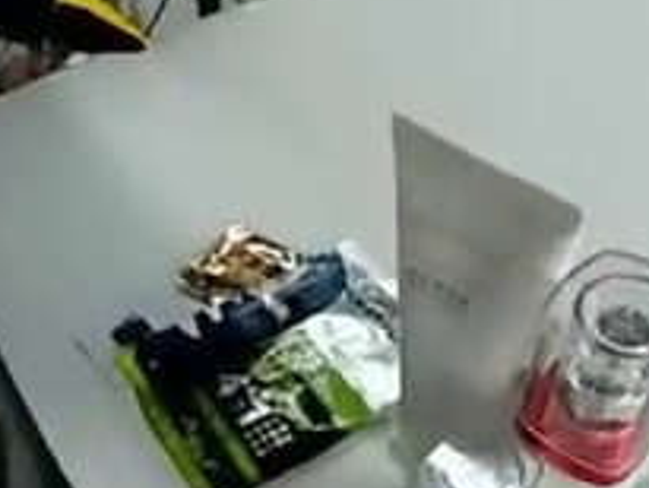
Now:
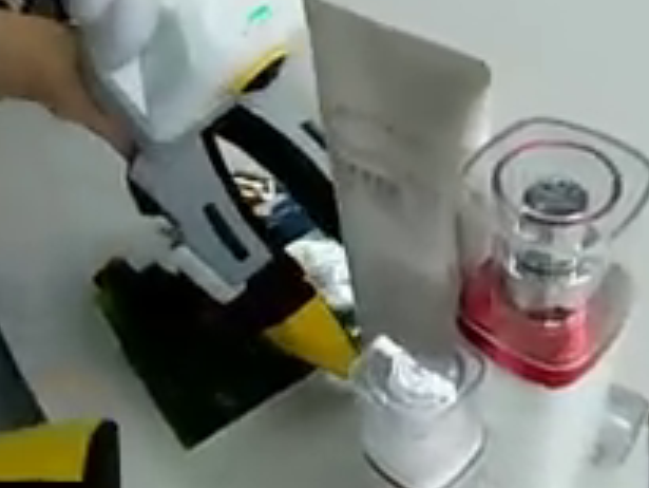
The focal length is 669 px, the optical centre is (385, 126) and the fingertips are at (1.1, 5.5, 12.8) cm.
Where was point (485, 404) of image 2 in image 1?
out of view
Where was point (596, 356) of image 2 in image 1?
[637, 463]
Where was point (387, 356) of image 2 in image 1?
[453, 457]
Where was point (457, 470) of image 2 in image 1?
out of view
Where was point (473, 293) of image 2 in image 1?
[533, 399]
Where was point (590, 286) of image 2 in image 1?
[642, 404]
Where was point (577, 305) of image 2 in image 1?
[630, 420]
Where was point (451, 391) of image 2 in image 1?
out of view
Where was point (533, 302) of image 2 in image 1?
[590, 414]
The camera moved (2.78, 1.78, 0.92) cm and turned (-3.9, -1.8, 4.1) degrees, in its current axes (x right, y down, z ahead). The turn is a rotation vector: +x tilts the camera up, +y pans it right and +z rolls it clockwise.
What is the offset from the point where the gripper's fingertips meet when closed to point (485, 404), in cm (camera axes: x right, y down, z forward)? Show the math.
Match in image 1: out of view, so can't triangulate
Depth by eye ≈ 16.2 cm
Right of the camera ≈ 2.6 cm
Down from the camera ≈ 7.2 cm
From the fingertips = (right, down, depth) − fingertips = (2.6, 7.2, 16.2) − (1.1, 5.5, 12.8) = (1.5, 1.7, 3.4) cm
If I closed now, would that point be between the fingertips? no
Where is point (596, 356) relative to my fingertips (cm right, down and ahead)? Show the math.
Match in image 1: (637, 463)
Lens distortion: too large to triangulate
Depth by eye ≈ 14.9 cm
Right of the camera ≈ 5.1 cm
Down from the camera ≈ 5.6 cm
From the fingertips = (right, down, depth) − fingertips = (5.1, 5.6, 14.9) − (1.1, 5.5, 12.8) = (4.0, 0.1, 2.1) cm
If I closed now, would that point be between the fingertips? no
